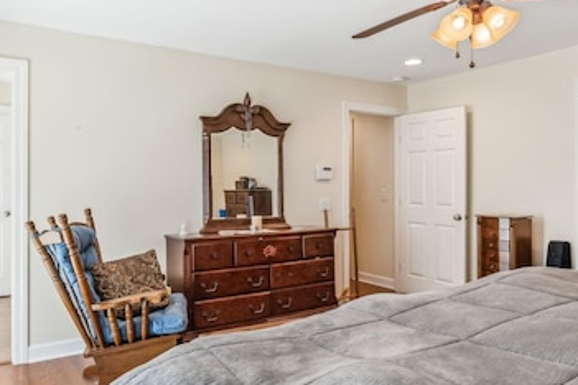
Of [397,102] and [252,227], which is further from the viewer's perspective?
[397,102]

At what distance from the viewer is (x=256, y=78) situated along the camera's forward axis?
4.29 metres

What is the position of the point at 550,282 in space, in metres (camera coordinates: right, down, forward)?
(1.07, 0.37, 2.05)

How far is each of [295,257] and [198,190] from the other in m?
0.97

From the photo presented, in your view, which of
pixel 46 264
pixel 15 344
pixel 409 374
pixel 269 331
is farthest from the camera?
pixel 15 344

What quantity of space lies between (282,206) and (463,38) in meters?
2.44

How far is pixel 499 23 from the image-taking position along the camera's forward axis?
2.20 meters

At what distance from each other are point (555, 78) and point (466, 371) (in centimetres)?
381

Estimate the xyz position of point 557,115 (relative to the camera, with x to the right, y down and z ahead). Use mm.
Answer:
(2239, -644, 4178)

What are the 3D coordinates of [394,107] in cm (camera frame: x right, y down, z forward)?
(113, -92, 531)

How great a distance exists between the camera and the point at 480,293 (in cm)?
191

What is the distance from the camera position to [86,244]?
9.30 feet

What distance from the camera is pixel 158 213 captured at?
3.75 meters

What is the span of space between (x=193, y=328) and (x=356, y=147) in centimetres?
342

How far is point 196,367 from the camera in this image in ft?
3.88

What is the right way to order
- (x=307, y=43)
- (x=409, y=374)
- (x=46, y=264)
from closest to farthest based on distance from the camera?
1. (x=409, y=374)
2. (x=46, y=264)
3. (x=307, y=43)

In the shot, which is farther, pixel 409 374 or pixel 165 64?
pixel 165 64

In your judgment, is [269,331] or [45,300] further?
[45,300]

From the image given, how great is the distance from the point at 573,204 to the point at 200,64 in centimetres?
328

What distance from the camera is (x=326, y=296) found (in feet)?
13.5

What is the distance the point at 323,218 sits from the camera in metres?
4.74

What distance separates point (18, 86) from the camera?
3.19 meters

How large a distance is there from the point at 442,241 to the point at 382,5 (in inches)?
106
